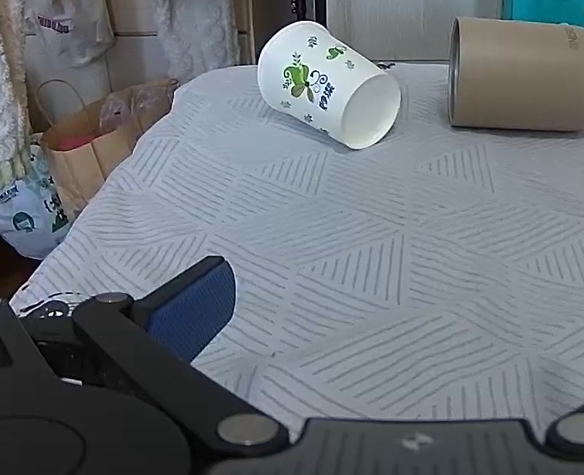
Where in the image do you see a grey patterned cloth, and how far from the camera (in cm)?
(445, 223), 29.1 cm

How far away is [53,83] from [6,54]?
526mm

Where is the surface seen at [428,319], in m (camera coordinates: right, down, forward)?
(0.055, 0.035, 0.234)

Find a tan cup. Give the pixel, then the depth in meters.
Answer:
(527, 85), 0.338 meters

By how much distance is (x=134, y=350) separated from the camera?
0.285 feet

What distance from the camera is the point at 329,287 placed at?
0.257m

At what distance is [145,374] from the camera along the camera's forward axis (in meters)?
0.080

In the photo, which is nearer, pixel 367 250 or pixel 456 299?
pixel 456 299

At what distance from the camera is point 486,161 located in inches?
13.54

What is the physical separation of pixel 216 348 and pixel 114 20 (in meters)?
1.206

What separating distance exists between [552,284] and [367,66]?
18.2 cm

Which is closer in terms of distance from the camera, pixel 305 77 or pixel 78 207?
pixel 305 77

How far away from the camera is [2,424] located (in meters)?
0.065

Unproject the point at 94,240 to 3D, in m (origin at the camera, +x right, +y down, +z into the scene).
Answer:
(-0.105, 0.005, 0.294)

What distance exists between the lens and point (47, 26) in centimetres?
118.7

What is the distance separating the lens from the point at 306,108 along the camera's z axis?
1.195 ft

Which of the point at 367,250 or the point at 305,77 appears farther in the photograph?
the point at 305,77

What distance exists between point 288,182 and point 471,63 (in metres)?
0.138

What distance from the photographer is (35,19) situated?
3.863 feet
